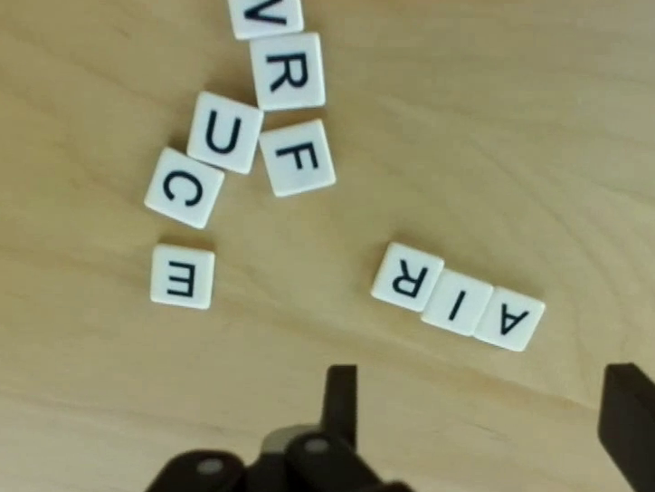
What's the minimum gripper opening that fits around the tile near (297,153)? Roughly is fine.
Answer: 19 mm
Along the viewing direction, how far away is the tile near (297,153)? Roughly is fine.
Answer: 192 mm
